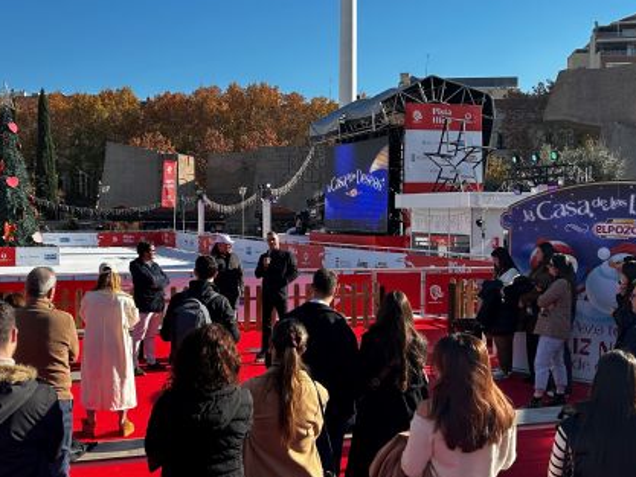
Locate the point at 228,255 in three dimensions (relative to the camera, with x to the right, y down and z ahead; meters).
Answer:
(-1.12, 0.21, 9.13)

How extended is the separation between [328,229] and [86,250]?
40.7 feet

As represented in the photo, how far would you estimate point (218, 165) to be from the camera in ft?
206

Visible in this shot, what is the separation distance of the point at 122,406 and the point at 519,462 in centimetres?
348

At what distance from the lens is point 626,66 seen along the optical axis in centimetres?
5131

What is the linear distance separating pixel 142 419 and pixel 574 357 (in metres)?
5.44

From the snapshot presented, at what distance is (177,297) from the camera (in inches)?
252

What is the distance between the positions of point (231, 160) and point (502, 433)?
6092cm

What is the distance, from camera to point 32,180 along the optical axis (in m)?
62.2

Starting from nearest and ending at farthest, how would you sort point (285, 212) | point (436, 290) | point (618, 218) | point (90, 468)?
point (90, 468) → point (618, 218) → point (436, 290) → point (285, 212)

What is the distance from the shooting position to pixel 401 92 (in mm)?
31259

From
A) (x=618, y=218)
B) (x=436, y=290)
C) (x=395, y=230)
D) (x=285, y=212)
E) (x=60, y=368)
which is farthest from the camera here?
(x=285, y=212)

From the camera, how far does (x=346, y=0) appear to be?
2586 inches

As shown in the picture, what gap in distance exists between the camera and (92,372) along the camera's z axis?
6.26 metres

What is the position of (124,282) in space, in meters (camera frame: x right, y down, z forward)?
(-3.86, 0.89, 14.57)

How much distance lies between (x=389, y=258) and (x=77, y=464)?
16.1 m

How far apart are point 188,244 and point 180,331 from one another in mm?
31247

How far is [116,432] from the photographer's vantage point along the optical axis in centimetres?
689

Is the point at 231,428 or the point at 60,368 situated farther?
the point at 60,368

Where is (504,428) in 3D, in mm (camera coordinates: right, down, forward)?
(747, 766, 2908)

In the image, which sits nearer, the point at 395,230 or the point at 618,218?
the point at 618,218

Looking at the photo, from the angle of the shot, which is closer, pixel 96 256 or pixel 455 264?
pixel 455 264

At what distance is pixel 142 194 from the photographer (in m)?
59.4
